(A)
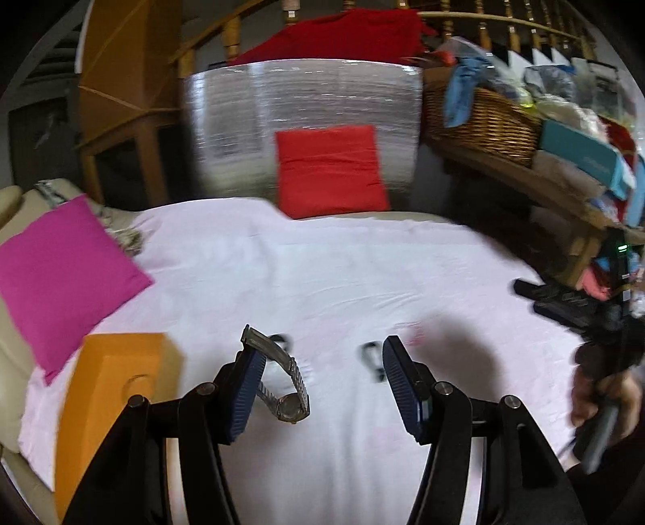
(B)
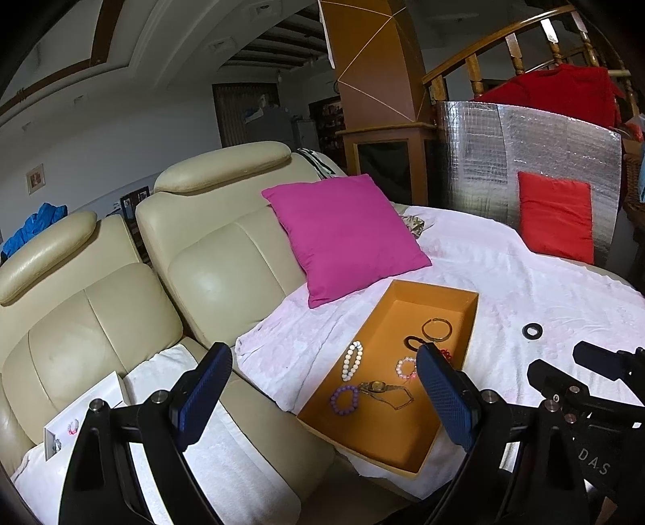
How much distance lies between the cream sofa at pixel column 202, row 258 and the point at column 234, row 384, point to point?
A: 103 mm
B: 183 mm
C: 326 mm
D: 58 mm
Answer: C: 326 mm
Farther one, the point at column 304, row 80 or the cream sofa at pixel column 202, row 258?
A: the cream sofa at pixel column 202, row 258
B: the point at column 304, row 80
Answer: B: the point at column 304, row 80
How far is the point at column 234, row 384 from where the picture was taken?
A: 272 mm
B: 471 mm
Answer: B: 471 mm
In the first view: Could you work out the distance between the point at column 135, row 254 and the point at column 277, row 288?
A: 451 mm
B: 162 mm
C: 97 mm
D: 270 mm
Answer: A: 451 mm
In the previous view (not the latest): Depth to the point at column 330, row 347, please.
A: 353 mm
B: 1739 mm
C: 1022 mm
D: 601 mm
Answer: A: 353 mm
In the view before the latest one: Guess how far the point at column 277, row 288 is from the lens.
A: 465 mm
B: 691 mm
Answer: A: 465 mm
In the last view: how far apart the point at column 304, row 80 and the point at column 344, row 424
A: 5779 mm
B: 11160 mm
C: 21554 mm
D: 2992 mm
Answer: A: 5779 mm
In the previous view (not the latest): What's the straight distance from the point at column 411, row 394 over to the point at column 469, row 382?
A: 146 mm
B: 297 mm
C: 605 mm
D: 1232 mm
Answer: B: 297 mm
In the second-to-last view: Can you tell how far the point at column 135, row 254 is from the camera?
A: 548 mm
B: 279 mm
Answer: A: 548 mm
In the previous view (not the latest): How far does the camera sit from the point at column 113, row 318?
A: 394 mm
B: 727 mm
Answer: A: 394 mm
